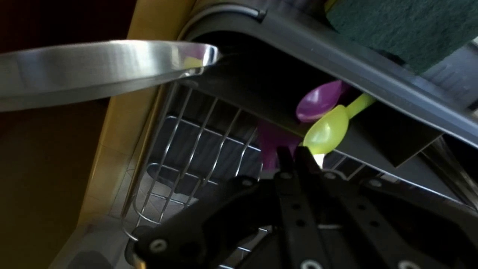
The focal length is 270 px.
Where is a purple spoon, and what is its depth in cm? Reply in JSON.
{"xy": [319, 100], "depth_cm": 18.1}
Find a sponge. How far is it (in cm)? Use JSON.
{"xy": [419, 29], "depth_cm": 23.2}
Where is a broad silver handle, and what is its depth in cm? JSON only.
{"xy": [60, 75], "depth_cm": 12.5}
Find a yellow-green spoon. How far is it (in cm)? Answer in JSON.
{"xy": [326, 133], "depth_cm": 18.2}
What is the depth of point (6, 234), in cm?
98.7
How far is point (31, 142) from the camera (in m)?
1.241
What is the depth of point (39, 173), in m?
1.164
